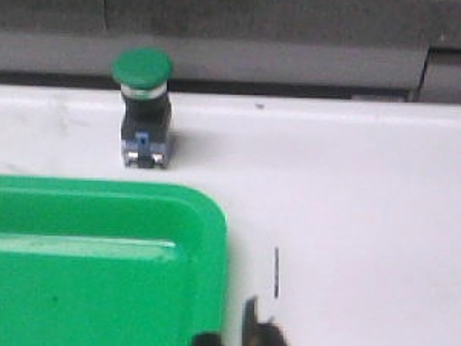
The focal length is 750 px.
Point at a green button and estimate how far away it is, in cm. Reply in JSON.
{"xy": [143, 69], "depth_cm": 46.1}
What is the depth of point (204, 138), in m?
0.529
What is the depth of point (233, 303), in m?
0.427
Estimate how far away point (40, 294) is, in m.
0.427
